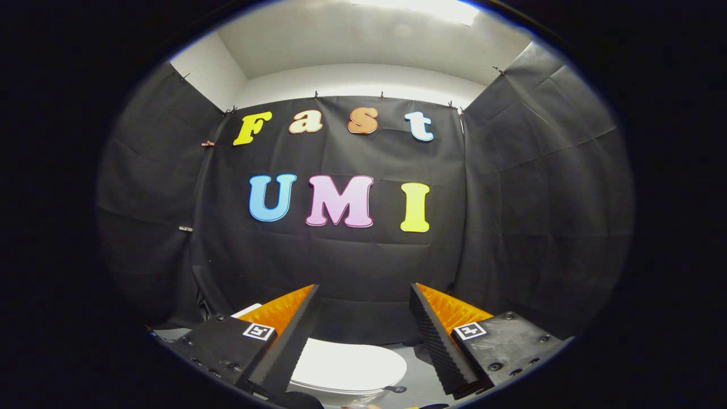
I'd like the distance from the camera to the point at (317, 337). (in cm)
Looks like 87.2 cm.

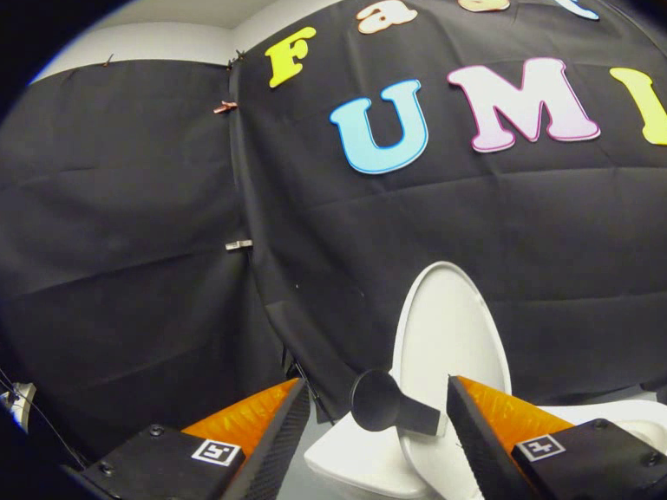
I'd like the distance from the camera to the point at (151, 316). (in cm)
Looks like 84.8 cm.

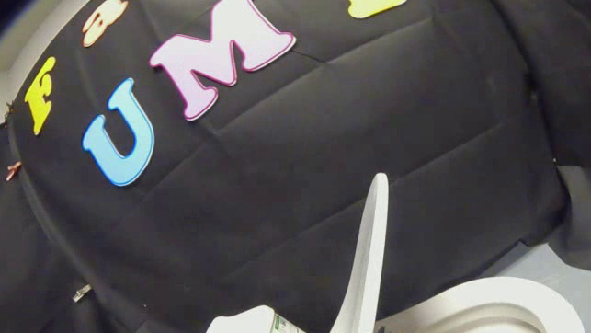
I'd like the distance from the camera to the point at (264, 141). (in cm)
Looks like 79.4 cm.

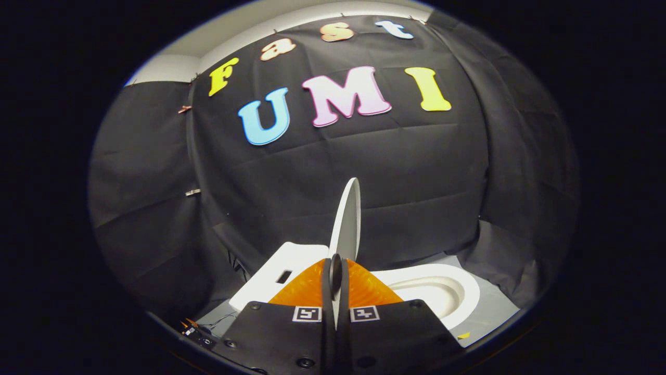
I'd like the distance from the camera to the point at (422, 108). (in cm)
Looks like 63.9 cm.

